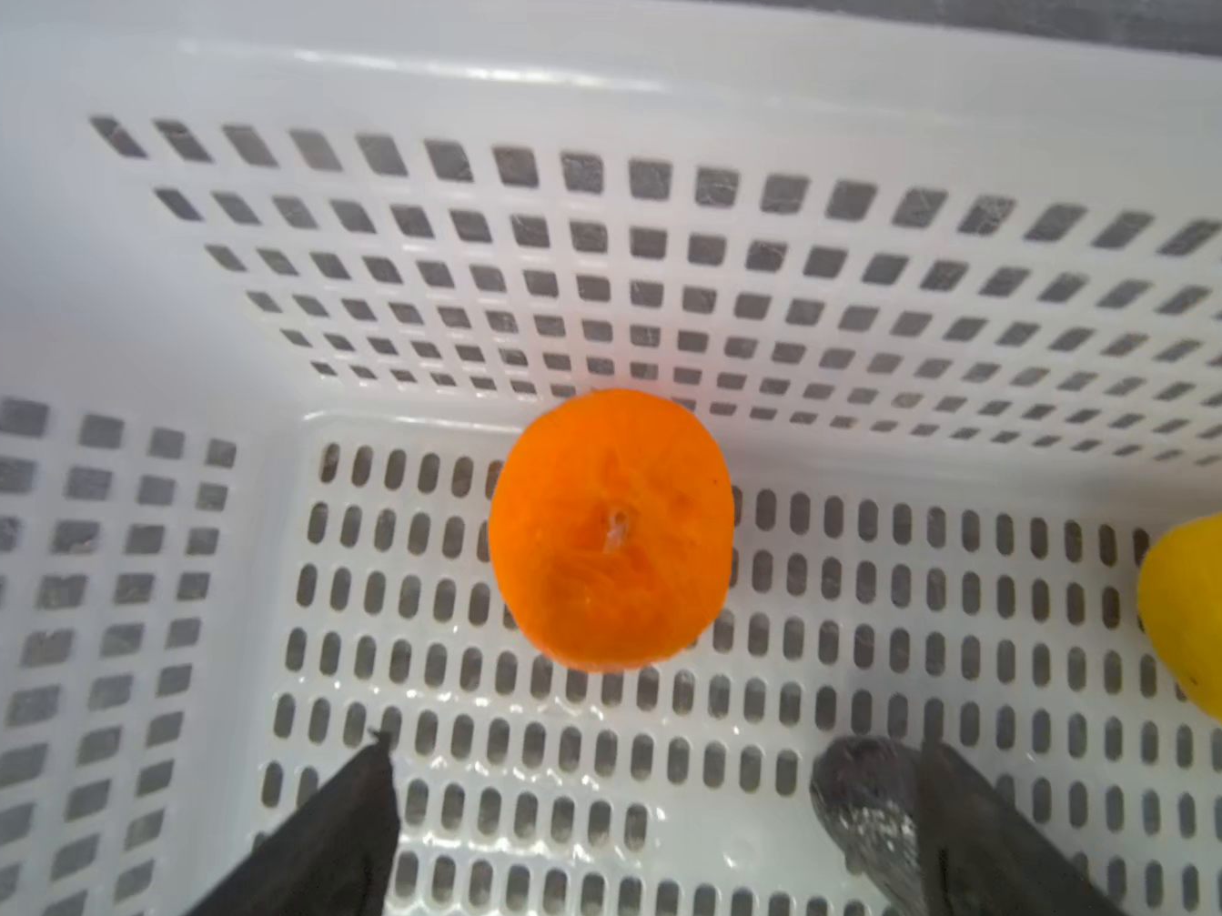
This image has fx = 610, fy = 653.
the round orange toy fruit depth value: 12.7 cm.
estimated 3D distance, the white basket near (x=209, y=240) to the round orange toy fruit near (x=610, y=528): 9.3 cm.
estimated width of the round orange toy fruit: 5.4 cm.
